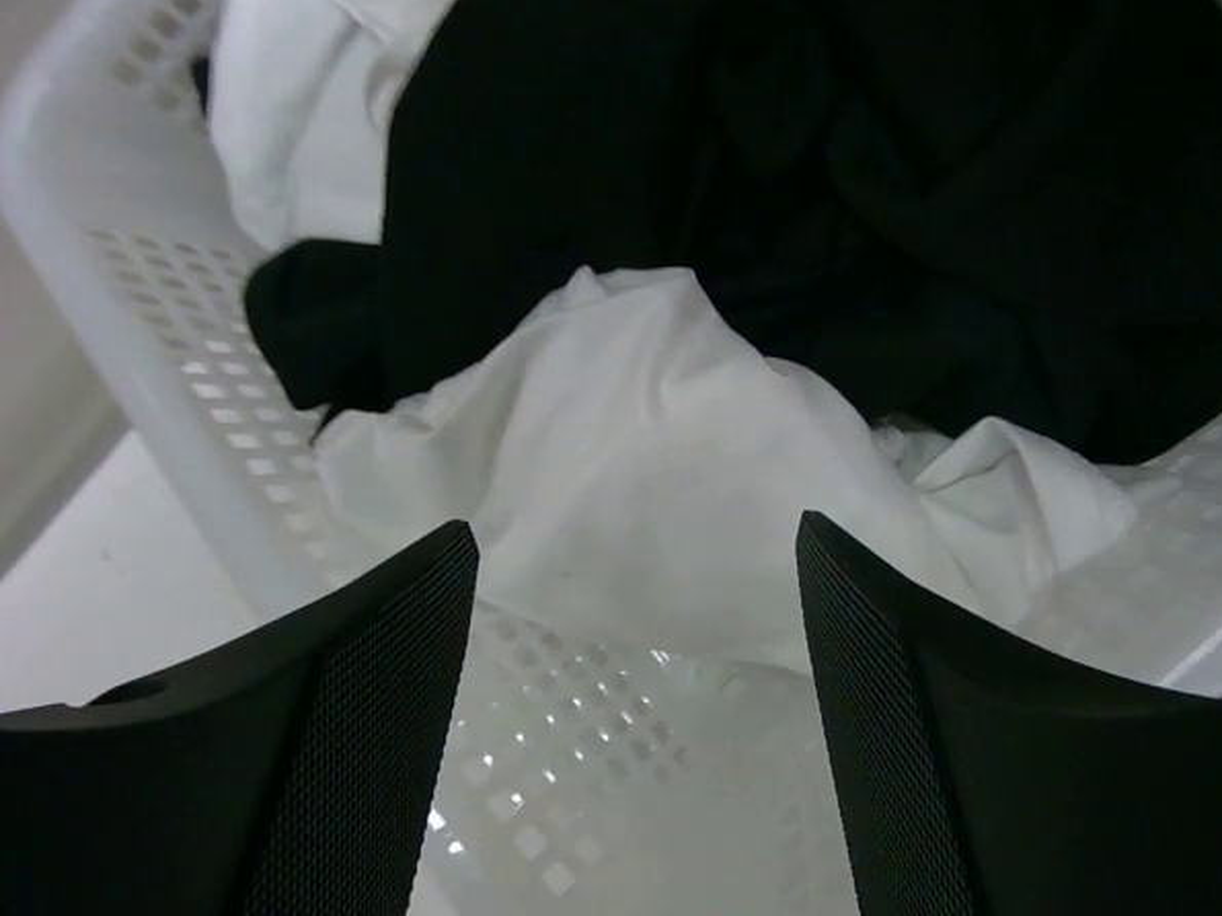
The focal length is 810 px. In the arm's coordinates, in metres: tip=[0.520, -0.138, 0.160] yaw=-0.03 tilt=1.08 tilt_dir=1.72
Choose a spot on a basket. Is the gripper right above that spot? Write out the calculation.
Basket: at (619, 781)
Where the gripper would land: (700, 543)
Gap right in the picture ≈ -0.036 m
Gap up in the picture ≈ -0.063 m
Picture right, in the arm's axes = (cos(yaw), sin(yaw)) = (cos(-0.03), sin(-0.03)) = (1.000, -0.030)
Picture up, in the arm's axes = (-sin(yaw), cos(yaw)) = (0.030, 1.000)
Move = gap right * picture right + gap up * picture up = -0.036 * (1.000, -0.030) + (-0.063) * (0.030, 1.000) = (-0.038, -0.062) m
Target = tip + move = (0.520, -0.138) + (-0.038, -0.062) = (0.482, -0.200) m
Distance to move = sqrt((-0.038)^2 + (-0.062)^2) = 0.073 m
Lined up (within 0.02 m)? 0.073 >= 0.02, so no
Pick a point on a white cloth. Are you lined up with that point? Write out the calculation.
White cloth: at (631, 463)
Where the gripper would land: (700, 543)
Gap right in the picture ≈ -0.013 m
Gap up in the picture ≈ 0.019 m
Picture right, in the arm's axes = (cos(yaw), sin(yaw)) = (cos(-0.03), sin(-0.03)) = (1.000, -0.030)
Picture up, in the arm's axes = (-sin(yaw), cos(yaw)) = (0.030, 1.000)
Move = gap right * picture right + gap up * picture up = -0.013 * (1.000, -0.030) + 0.019 * (0.030, 1.000) = (-0.012, 0.019) m
Target = tip + move = (0.520, -0.138) + (-0.012, 0.019) = (0.508, -0.119) m
Distance to move = sqrt((-0.012)^2 + 0.019^2) = 0.022 m
Lined up (within 0.02 m)? 0.022 >= 0.02, so no
